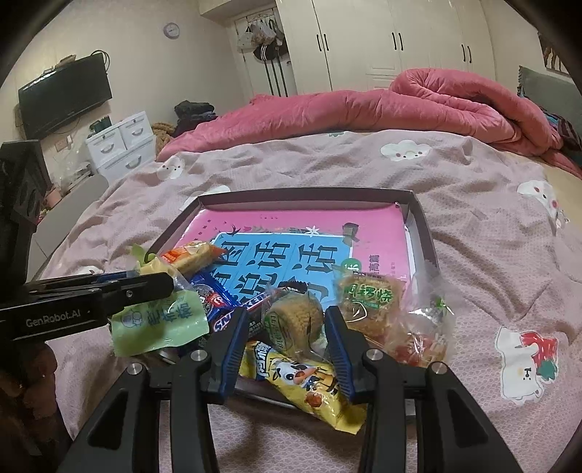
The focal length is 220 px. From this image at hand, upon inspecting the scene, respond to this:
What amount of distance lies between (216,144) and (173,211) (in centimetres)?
36.1

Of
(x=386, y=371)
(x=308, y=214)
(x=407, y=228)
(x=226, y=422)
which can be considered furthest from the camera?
(x=308, y=214)

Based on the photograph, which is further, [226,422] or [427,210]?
[427,210]

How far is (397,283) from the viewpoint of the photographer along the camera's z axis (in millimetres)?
147

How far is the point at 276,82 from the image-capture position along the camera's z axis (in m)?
2.486

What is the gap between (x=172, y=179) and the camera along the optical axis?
0.487 meters

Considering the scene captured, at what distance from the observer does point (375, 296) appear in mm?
140

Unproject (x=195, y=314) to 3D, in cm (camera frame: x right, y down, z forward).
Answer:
(-7.0, 4.5, 15.3)

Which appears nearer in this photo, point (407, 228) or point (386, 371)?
point (386, 371)

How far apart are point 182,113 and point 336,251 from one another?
7.509 feet

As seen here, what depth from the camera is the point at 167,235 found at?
266mm

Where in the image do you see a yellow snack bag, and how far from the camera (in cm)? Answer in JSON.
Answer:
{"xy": [306, 382], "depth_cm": 9.8}

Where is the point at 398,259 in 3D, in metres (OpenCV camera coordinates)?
(0.102, 0.005, 0.189)

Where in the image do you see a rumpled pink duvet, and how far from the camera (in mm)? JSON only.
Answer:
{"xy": [400, 106], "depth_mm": 476}

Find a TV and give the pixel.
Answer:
[66, 95]

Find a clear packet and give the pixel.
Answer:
(422, 328)

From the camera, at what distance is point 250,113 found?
711mm

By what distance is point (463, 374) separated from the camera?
4.03 inches

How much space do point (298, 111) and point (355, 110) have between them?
0.167 m

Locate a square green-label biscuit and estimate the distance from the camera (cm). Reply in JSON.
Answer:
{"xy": [367, 298], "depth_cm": 14.1}

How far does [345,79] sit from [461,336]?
258.4 centimetres

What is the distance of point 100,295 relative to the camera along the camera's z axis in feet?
0.267
